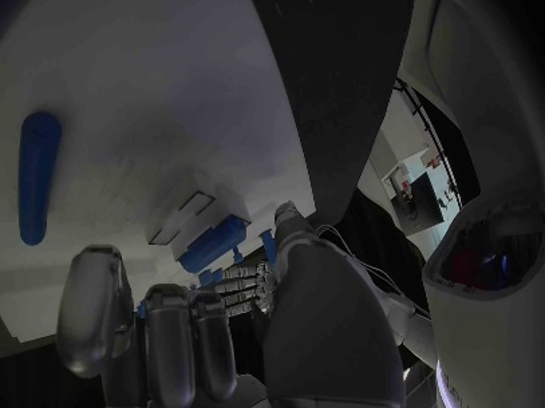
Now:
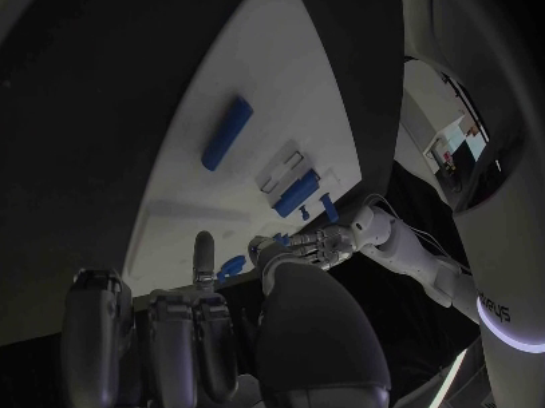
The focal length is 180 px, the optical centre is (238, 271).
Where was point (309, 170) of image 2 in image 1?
[229, 216]
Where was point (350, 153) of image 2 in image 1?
[301, 184]
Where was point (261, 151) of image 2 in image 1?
[136, 191]
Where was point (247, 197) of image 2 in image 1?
[139, 246]
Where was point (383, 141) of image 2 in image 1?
[348, 171]
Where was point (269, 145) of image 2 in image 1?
[148, 180]
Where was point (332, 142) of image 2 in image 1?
[274, 171]
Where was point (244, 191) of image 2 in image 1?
[130, 242]
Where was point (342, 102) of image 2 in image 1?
[293, 108]
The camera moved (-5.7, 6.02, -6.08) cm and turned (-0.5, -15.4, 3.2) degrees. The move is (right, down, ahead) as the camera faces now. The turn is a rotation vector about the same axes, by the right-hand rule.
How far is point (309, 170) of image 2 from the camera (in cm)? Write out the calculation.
In image 1: (229, 216)
Lens distortion: too large to triangulate
Depth by eye ≈ 18.8 cm
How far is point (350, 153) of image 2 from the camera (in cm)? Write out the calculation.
In image 1: (301, 184)
Lens distortion: too large to triangulate
Depth by eye ≈ 22.2 cm
